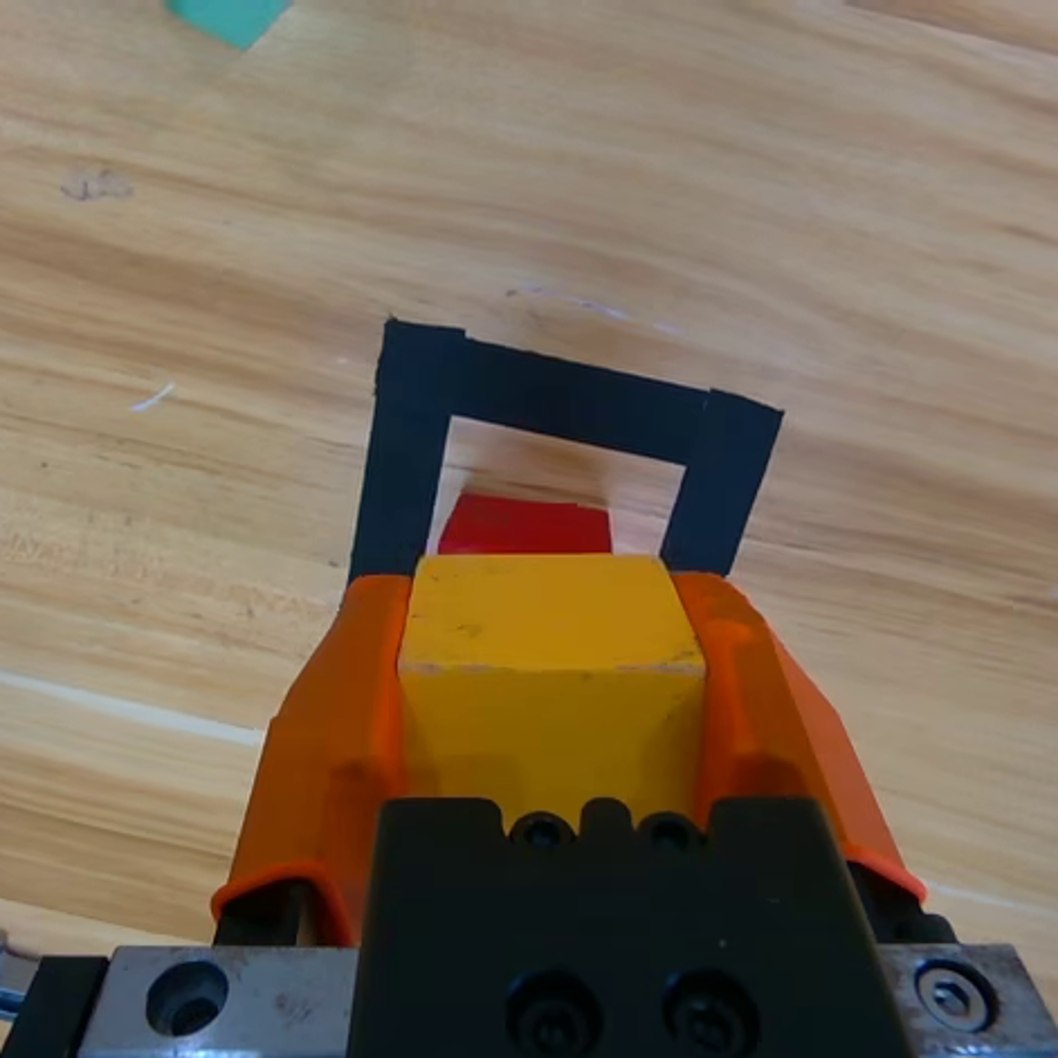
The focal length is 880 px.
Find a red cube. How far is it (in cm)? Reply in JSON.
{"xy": [524, 524], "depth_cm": 21.6}
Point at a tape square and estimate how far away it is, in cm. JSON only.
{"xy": [405, 450], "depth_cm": 23.3}
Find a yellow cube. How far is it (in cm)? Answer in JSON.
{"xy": [551, 652], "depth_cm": 11.3}
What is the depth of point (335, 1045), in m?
0.07
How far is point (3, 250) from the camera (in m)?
0.22
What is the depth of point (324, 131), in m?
0.21
